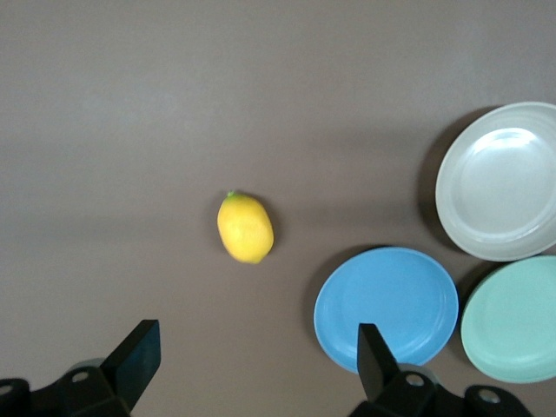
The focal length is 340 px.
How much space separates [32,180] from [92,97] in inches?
5.46

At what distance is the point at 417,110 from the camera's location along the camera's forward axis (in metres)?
0.41

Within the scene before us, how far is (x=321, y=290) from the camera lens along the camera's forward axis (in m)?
0.45

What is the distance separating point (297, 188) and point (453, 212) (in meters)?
0.20

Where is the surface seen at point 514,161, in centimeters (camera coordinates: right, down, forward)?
(29.6, -6.5, 42.2)

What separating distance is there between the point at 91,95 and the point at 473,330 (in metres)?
0.60

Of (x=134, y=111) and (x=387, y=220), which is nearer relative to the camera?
(x=134, y=111)

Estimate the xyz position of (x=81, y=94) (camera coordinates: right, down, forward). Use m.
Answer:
(-0.245, -0.145, 0.410)

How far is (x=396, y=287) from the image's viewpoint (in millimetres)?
468

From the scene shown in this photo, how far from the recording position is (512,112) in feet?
1.30

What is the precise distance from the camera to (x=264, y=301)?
0.48 meters

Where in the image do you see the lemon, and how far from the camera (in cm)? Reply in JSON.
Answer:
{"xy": [246, 229], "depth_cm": 39.6}

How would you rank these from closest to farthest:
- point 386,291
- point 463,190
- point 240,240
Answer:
point 240,240 → point 463,190 → point 386,291

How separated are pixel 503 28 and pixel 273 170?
318 millimetres

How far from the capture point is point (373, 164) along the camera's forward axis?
0.43 meters

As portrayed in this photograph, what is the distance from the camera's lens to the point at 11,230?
1.492 feet

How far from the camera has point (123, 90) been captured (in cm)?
40.9

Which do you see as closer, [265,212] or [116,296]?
[265,212]
